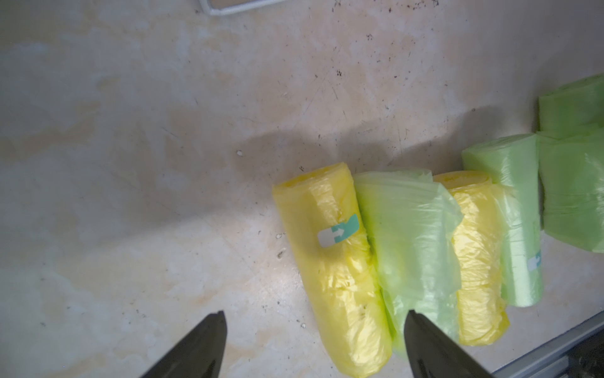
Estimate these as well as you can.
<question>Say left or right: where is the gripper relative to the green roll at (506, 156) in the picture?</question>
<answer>left</answer>
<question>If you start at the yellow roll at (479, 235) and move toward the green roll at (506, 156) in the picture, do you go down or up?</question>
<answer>up</answer>
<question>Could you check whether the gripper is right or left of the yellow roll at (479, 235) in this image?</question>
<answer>left</answer>
